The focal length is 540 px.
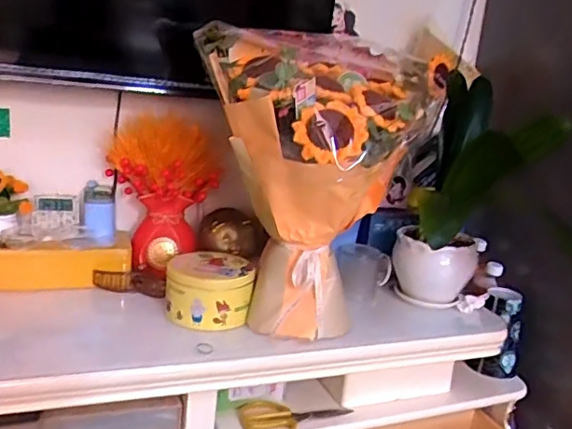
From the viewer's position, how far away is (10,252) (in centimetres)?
83.3

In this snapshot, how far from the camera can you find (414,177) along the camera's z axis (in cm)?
115.5

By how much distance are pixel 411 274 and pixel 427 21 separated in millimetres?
484

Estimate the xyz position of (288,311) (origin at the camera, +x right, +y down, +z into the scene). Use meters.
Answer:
(0.004, 0.136, 0.766)

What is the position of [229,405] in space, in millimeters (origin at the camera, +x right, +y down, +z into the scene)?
(-88, 295, 841)

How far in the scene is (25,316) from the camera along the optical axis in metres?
0.89

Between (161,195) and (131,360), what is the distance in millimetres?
292

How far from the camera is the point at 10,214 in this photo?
34.15 inches

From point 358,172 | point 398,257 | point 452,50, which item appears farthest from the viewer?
point 452,50

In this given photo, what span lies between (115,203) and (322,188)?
0.44m

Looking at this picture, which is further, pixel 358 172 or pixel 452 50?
pixel 452 50

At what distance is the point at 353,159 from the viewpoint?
67.4cm

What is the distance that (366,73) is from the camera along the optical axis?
2.674 feet

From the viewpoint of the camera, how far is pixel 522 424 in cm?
107.2

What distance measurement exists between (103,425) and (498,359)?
69.9 cm

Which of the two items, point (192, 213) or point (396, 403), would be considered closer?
point (396, 403)

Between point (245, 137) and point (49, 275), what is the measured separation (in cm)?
40.5

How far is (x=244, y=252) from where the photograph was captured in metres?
0.96

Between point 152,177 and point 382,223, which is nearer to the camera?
point 152,177

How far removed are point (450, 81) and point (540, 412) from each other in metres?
0.65

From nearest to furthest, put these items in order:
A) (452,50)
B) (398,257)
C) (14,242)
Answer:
(14,242), (398,257), (452,50)

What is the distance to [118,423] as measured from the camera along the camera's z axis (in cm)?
72.9

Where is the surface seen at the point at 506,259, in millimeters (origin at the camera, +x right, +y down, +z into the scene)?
(496, 102, 1223)
